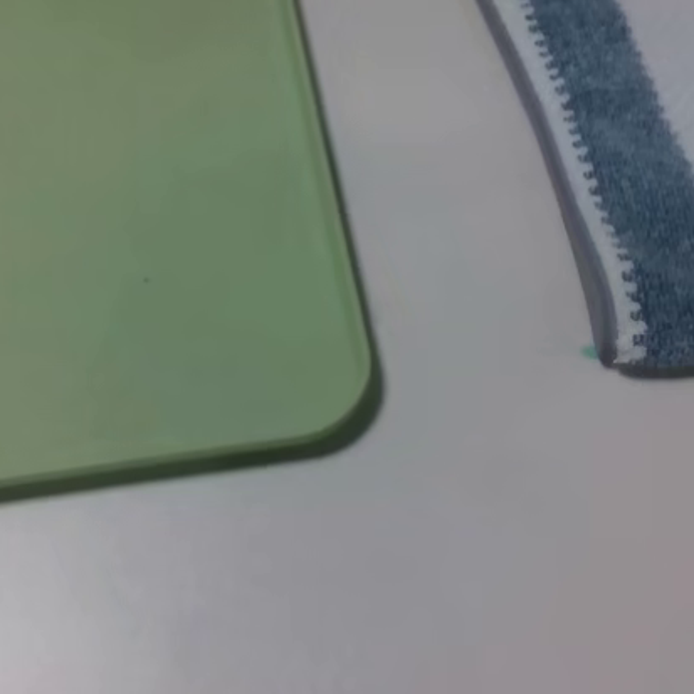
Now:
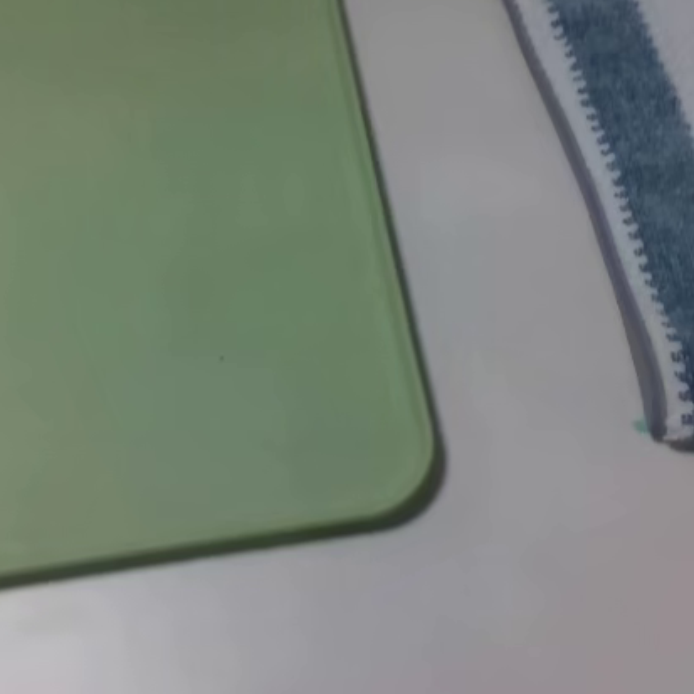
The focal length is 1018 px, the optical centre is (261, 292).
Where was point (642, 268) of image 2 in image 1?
[592, 191]
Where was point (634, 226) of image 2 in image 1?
[584, 149]
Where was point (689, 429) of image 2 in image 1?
[641, 350]
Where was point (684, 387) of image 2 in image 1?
[636, 307]
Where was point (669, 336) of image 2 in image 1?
[620, 256]
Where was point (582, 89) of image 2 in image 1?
[530, 16]
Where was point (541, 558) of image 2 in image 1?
[484, 486]
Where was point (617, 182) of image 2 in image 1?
[566, 106]
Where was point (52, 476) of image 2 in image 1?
out of view
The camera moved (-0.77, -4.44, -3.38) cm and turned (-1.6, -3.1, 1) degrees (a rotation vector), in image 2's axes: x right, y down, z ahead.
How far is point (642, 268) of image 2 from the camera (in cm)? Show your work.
In image 1: (592, 191)
Lens distortion: small
Corrected for the turn = (592, 191) rotated by (1.6, 3.1, -1) degrees = (653, 154)
Parallax in y = 154 - 268 = -114 px
Pixels from centre = 154 - 292 = -138 px
Depth = (focal length * move down - pixels from centre * move ahead) / parallax = (1018 * (-4.44) - (-138) * (-3.38)) / (-114) = (-4519.92 - 466.44) / (-114) = -4986.36 / (-114) = 43.7 cm
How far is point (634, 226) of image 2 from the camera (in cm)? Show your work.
In image 1: (584, 149)
Lens distortion: small
Corrected for the turn = (584, 149) rotated by (1.6, 3.1, -1) degrees = (644, 111)
Parallax in y = 111 - 226 = -115 px
Pixels from centre = 111 - 292 = -181 px
Depth = (focal length * move down - pixels from centre * move ahead) / parallax = (1018 * (-4.44) - (-181) * (-3.38)) / (-115) = (-4519.92 - 611.78) / (-115) = -5131.7 / (-115) = 44.6 cm
